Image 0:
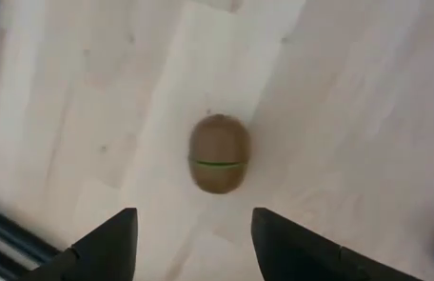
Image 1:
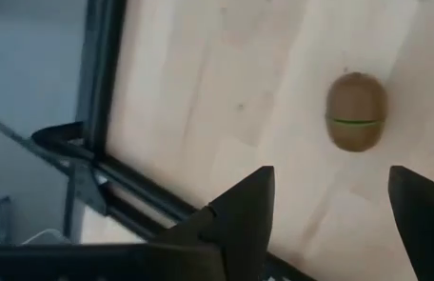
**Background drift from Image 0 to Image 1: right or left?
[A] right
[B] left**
A

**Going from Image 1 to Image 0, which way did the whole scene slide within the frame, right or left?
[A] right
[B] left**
B

